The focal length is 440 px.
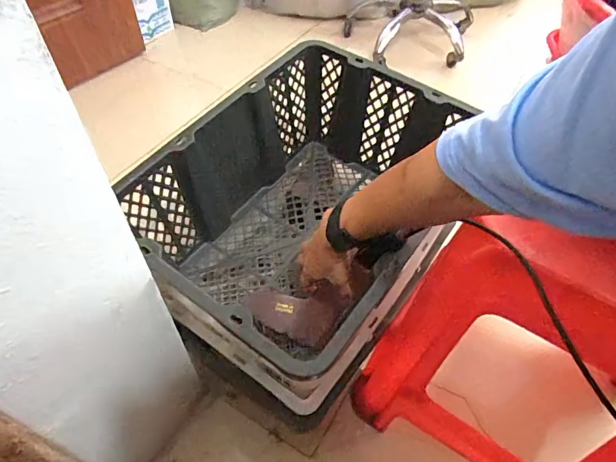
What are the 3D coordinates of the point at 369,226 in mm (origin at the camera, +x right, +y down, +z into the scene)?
(65, -5, 460)

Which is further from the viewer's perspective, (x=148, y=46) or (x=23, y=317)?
(x=148, y=46)

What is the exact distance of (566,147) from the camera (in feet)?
0.837

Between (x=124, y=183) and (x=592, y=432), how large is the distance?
821 millimetres

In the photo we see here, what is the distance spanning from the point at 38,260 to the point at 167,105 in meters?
1.497

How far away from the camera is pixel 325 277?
593 millimetres

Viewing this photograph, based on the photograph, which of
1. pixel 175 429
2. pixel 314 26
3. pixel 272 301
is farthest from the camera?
pixel 314 26

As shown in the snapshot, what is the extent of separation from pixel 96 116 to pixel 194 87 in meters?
0.382

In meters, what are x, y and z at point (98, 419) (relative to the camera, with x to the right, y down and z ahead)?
(-0.269, 0.242, 0.562)

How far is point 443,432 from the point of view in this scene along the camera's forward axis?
2.079 feet

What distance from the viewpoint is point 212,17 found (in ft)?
6.197

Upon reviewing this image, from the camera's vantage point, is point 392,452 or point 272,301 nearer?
point 272,301

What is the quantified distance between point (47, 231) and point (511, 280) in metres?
0.422

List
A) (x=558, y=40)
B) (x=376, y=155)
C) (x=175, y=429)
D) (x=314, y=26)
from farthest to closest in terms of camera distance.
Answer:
1. (x=314, y=26)
2. (x=558, y=40)
3. (x=376, y=155)
4. (x=175, y=429)

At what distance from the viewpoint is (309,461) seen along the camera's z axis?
721mm

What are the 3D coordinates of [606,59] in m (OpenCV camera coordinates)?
(0.153, -0.088, 0.226)

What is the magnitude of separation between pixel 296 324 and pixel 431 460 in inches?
12.98

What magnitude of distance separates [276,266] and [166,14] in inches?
52.93

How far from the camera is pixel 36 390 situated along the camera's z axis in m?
0.426

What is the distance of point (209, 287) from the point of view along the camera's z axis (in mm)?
745

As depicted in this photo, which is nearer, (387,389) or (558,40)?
(387,389)

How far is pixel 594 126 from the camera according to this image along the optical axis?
23.6 cm

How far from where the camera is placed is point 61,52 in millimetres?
1473
